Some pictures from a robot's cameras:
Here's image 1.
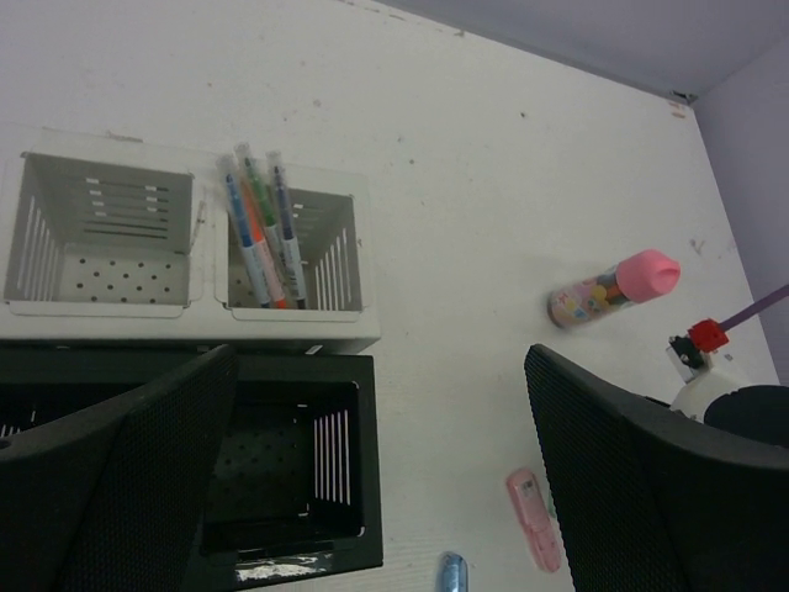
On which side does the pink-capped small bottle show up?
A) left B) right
B
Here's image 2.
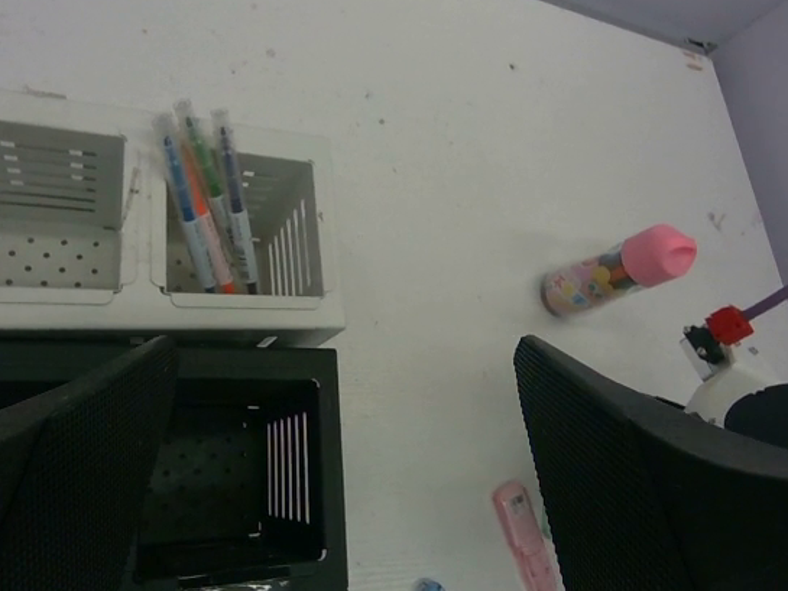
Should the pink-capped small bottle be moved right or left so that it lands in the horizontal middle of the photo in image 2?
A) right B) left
B
